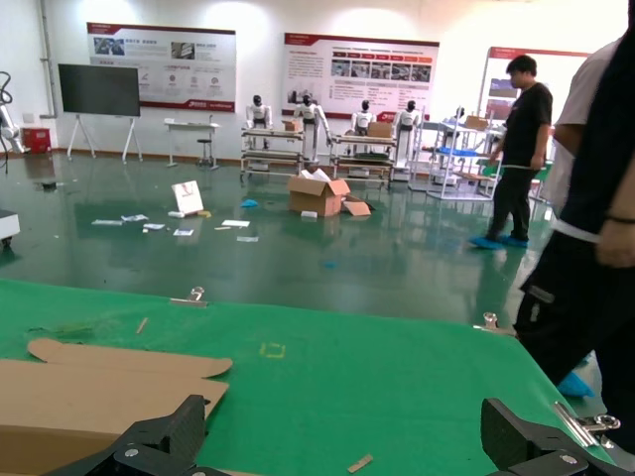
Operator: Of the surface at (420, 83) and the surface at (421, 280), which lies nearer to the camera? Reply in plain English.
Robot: The surface at (421, 280) sits closer.
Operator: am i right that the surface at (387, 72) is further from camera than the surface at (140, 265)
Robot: yes
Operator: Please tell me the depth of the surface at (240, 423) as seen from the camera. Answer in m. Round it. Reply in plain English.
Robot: It's 0.5 meters away.
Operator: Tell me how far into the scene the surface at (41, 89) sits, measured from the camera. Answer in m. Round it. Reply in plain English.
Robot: The surface at (41, 89) sits about 6.4 meters away.
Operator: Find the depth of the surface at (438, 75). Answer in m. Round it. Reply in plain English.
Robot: About 6.2 meters.
